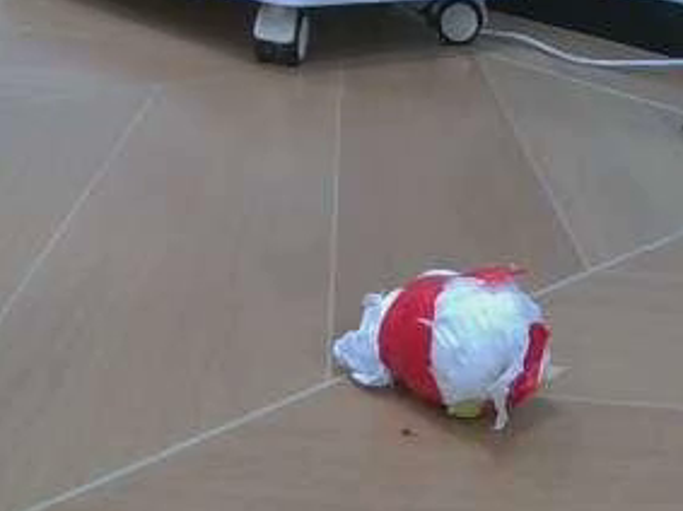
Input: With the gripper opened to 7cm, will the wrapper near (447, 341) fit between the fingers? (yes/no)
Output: yes
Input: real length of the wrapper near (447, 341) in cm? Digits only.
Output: 7.9
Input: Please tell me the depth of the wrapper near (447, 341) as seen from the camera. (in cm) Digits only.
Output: 35.0
